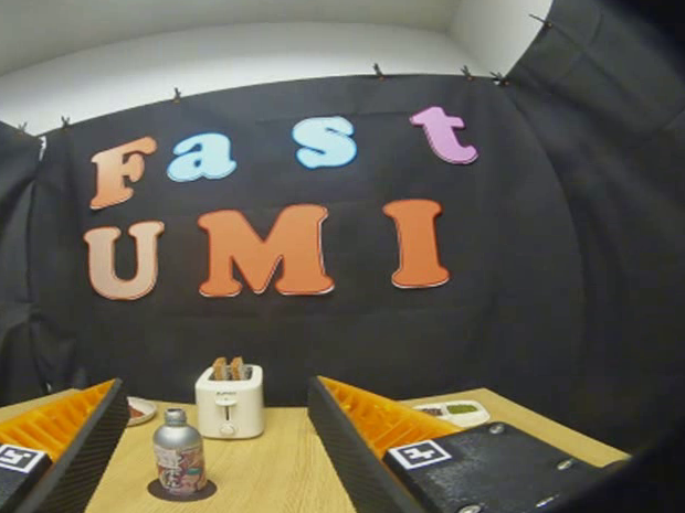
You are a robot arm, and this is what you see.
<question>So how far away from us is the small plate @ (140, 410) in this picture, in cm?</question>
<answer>71.4 cm</answer>
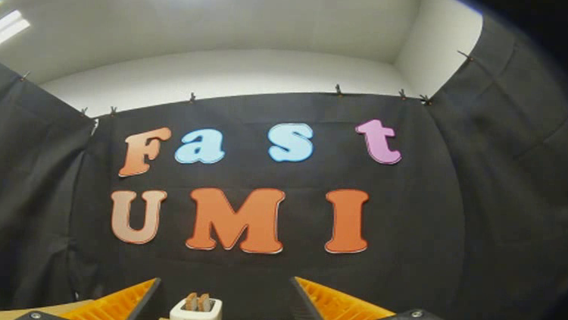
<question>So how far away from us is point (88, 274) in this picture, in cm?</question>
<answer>73.1 cm</answer>
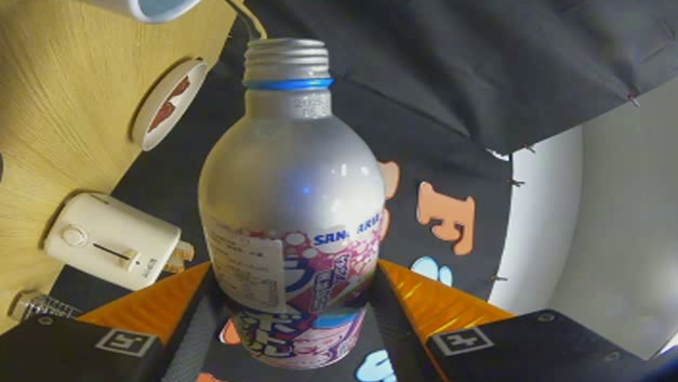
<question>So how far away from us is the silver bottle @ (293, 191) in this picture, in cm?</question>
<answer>9.9 cm</answer>
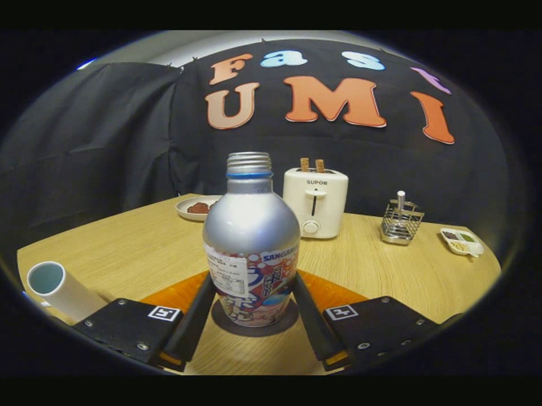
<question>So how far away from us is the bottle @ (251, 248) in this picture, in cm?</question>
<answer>9.6 cm</answer>
